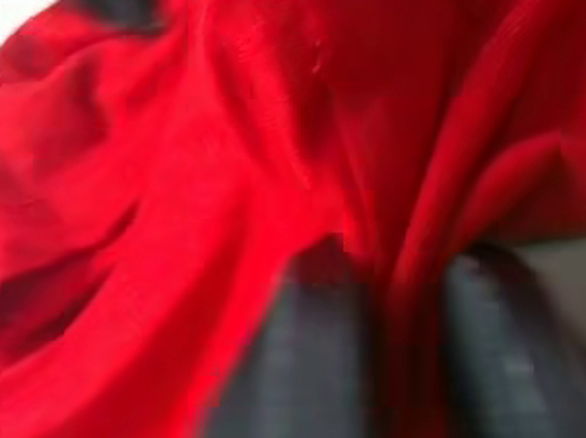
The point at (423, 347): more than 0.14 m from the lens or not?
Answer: no
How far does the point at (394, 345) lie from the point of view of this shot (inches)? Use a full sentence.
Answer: Looking through the camera, the point at (394, 345) is about 3.3 in away.
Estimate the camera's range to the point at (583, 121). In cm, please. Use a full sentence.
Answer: The estimated depth of the point at (583, 121) from the camera is 9.6 cm.
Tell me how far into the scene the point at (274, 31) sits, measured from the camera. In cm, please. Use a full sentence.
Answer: The point at (274, 31) appears at a camera distance of 9.4 cm.
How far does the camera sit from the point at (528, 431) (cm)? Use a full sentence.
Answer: The z-distance from the camera to the point at (528, 431) is 6.2 cm.
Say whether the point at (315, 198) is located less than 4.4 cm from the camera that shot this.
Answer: no
